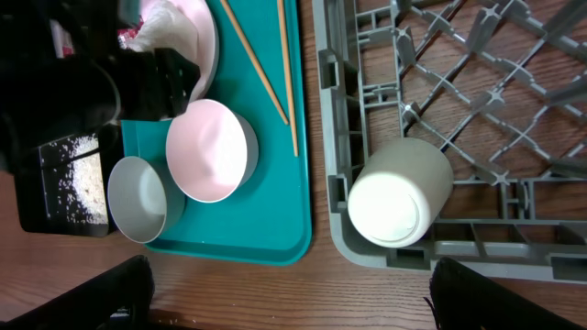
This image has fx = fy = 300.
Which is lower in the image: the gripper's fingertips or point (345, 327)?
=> Point (345, 327).
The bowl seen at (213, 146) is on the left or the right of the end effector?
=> Left.
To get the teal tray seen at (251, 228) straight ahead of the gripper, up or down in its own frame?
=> Down.
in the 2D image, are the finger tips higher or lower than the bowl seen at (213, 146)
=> Lower.
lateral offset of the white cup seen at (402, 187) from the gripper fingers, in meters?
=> 0.072 meters right.
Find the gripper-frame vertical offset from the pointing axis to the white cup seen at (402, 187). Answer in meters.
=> 0.023 meters down.
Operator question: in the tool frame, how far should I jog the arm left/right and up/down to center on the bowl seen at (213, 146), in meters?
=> 0.103 meters left / 0.069 meters down.
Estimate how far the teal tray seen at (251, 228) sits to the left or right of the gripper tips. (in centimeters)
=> 5.2 centimeters left.
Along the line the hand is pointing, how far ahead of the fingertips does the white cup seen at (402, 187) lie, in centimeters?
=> Approximately 9.9 centimeters.
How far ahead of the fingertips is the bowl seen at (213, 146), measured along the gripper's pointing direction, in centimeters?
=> Approximately 29.0 centimeters.
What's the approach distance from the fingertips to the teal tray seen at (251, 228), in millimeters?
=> Approximately 241 millimeters.
